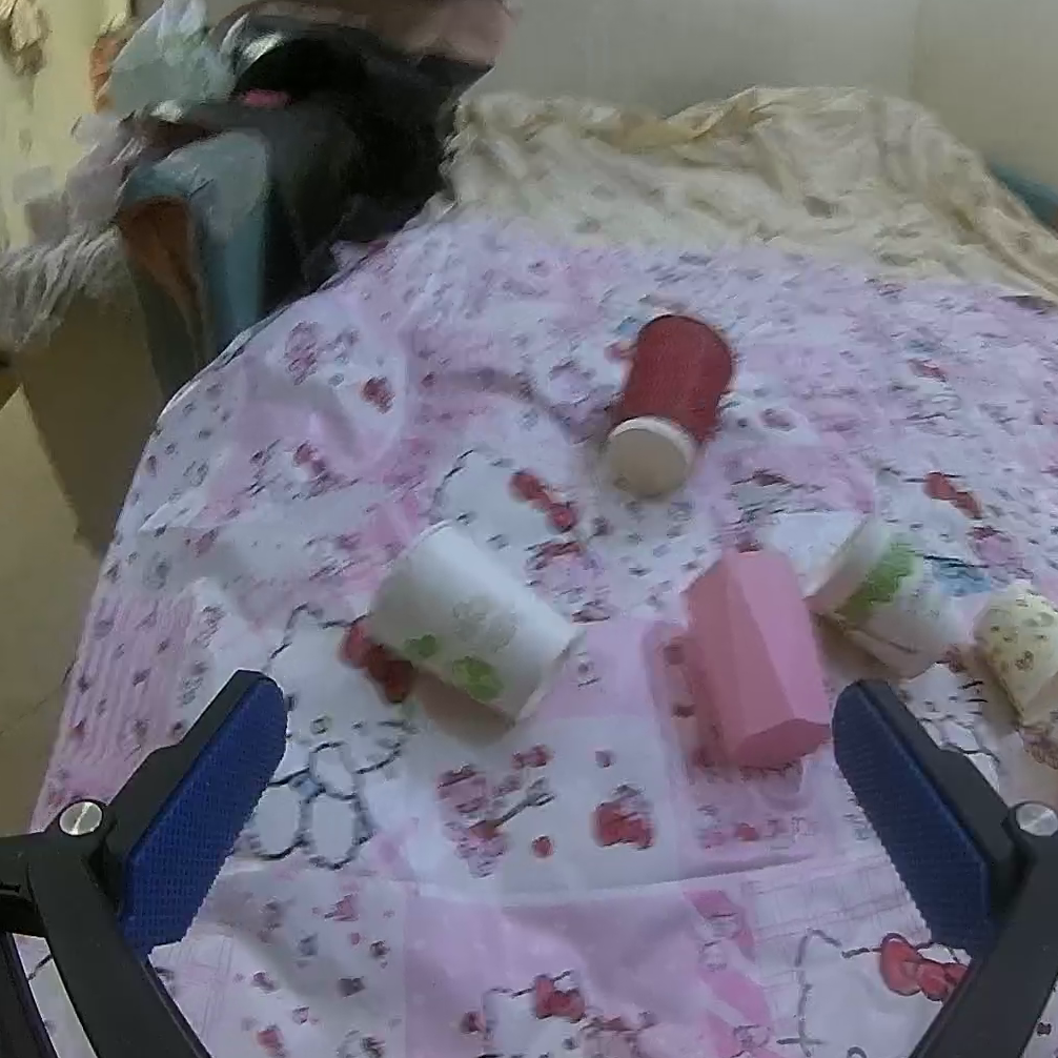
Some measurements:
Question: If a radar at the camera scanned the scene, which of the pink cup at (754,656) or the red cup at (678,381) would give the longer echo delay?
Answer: The red cup.

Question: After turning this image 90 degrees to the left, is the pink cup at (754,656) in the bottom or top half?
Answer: Top.

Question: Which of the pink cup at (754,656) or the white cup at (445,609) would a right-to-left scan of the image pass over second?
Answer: The white cup.

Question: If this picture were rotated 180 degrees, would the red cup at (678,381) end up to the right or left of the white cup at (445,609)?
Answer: Left.

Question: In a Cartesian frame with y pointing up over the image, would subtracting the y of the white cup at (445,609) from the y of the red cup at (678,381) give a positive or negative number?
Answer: Positive.

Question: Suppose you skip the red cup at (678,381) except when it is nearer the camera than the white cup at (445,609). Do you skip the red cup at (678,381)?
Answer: Yes.

